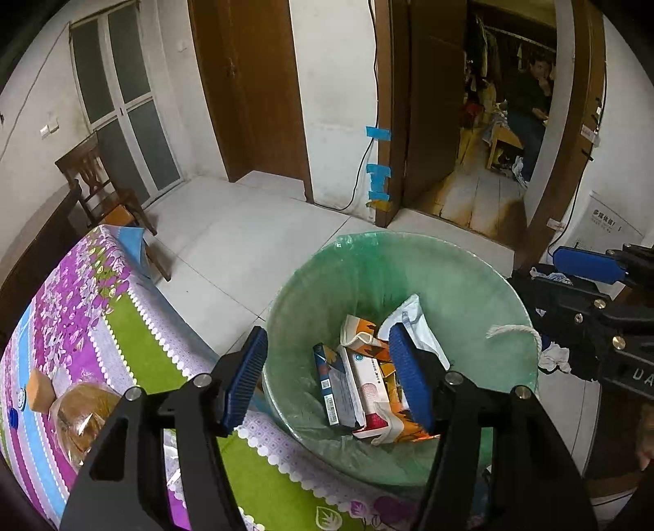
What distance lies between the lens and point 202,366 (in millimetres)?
171

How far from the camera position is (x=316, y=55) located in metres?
0.843

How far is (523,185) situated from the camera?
167.3cm

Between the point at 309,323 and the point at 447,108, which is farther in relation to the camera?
the point at 447,108

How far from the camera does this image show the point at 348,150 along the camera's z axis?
1.166 metres

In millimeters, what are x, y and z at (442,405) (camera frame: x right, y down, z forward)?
(36, 43, 65)

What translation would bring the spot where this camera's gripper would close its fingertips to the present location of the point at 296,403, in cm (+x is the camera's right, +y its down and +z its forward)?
(-2.7, 7.4, 5.3)

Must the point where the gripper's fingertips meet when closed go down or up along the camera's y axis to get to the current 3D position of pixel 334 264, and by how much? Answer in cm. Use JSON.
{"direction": "up", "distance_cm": 4.2}

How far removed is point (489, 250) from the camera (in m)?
1.211

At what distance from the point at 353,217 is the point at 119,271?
1.327 meters

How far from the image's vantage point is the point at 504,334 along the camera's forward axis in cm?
20.2

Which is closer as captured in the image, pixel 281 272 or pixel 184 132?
pixel 281 272

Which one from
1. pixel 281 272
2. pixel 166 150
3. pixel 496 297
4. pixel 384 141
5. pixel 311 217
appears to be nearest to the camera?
pixel 496 297

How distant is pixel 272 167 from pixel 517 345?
6.690ft

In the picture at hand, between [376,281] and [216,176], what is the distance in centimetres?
221.8

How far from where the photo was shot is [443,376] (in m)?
0.075

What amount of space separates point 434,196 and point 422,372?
175.0cm

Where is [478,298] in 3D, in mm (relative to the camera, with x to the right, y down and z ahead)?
(163, 30, 240)

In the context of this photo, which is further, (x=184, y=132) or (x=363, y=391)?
(x=184, y=132)

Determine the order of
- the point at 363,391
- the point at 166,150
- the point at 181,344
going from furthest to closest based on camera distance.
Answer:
1. the point at 166,150
2. the point at 363,391
3. the point at 181,344

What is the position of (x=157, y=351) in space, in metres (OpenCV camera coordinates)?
(-0.152, 0.072, 0.176)

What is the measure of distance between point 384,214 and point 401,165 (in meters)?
0.291

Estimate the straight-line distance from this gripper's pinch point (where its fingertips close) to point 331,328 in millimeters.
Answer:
186

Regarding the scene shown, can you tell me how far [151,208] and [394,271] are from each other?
2437 mm

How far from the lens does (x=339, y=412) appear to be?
0.743ft

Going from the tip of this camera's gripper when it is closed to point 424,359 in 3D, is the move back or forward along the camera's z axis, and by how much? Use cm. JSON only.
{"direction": "back", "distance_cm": 4.4}

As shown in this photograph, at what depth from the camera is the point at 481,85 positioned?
8.254 ft
